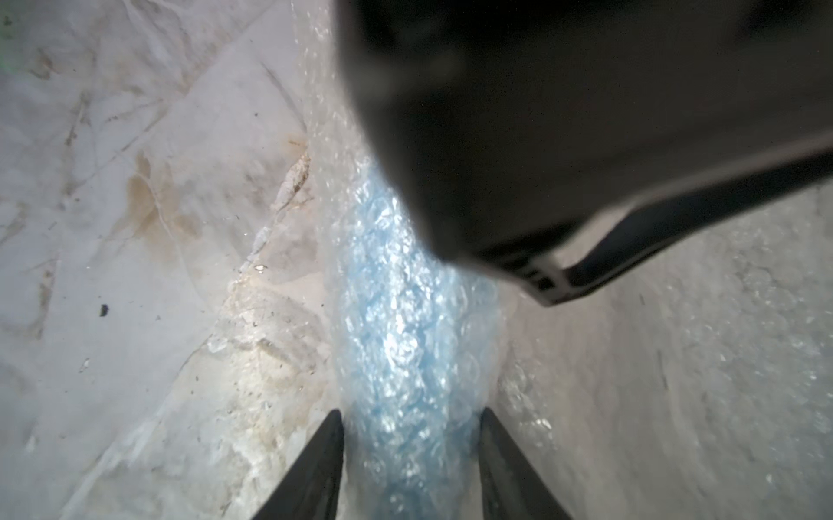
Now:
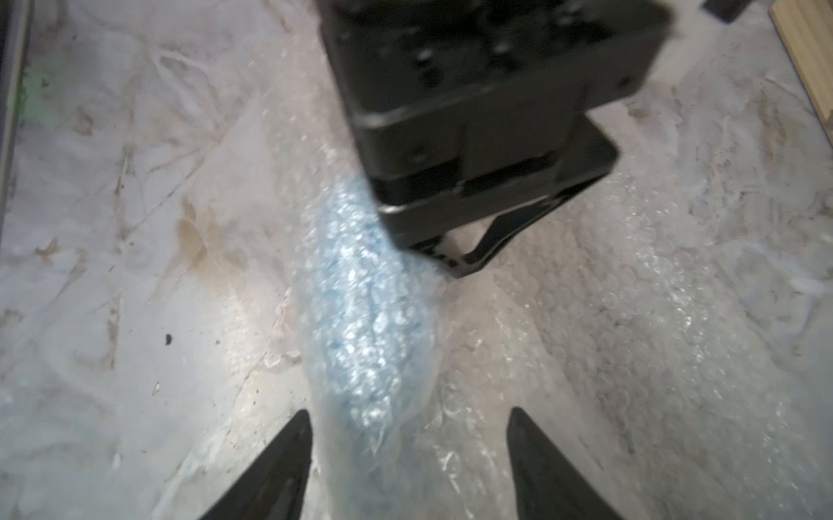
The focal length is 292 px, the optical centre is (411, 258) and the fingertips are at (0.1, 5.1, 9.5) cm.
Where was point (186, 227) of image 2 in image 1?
[138, 185]
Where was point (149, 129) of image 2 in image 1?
[111, 75]
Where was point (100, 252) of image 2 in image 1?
[42, 207]
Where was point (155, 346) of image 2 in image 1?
[89, 316]
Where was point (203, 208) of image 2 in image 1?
[160, 165]
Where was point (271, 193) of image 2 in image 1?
[237, 152]
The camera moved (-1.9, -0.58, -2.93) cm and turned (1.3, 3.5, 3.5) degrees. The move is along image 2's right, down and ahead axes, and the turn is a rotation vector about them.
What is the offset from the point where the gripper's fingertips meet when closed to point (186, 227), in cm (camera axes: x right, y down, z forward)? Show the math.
Match in image 1: (138, 185)
Lens distortion: small
Without the rotation = (138, 185) rotated by (-1.3, -3.5, -3.5) degrees = (100, 206)
Parallax in x = 100 - 186 = -86 px
Pixels from centre = 100 - 411 = -311 px
Depth = (focal length * move right - pixels from centre * move ahead) / parallax = (292 * (-1.9) - (-311) * (-2.93)) / (-86) = (-554.8 - 911.23) / (-86) = -1466.03 / (-86) = 17.0 cm
Right of the camera = (x - centre x) * depth / focal length = (186 - 411) * 17.0 / 292 = -13.1 cm
Down from the camera = (y - centre y) * depth / focal length = (227 - 258) * 17.0 / 292 = -1.8 cm
From the fingertips = (right, down, depth) - fingertips = (-13.1, -1.8, 17.0) - (0.1, 5.1, 9.5) = (-13.2, -6.9, 7.5) cm
Between the fingers? no
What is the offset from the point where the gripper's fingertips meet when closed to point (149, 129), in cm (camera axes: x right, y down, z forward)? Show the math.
Match in image 1: (111, 75)
Lens distortion: small
Without the rotation = (111, 75) rotated by (-1.3, -3.5, -3.5) degrees = (65, 92)
Parallax in x = 65 - 149 = -84 px
Pixels from centre = 65 - 411 = -346 px
Depth = (focal length * move right - pixels from centre * move ahead) / parallax = (292 * (-1.9) - (-346) * (-2.93)) / (-84) = (-554.8 - 1013.78) / (-84) = -1568.58 / (-84) = 18.7 cm
Right of the camera ≈ -16.9 cm
Down from the camera ≈ -7.7 cm
From the fingertips = (right, down, depth) - fingertips = (-16.9, -7.7, 18.7) - (0.1, 5.1, 9.5) = (-17.0, -12.8, 9.2) cm
Between the fingers? no
